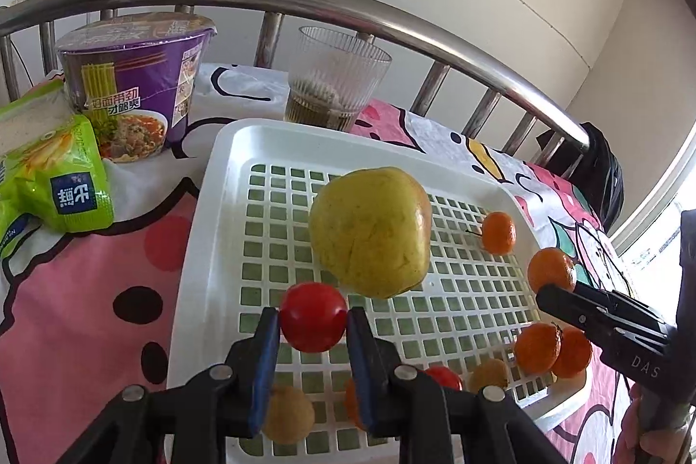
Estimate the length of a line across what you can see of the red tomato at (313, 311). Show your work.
Actual size ≈ 3.1 cm
Edges: (313, 282), (313, 353)
Apparent size = 353 − 282 = 71 px
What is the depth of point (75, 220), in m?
0.137
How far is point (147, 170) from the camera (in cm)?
19.0
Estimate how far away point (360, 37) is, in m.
0.370
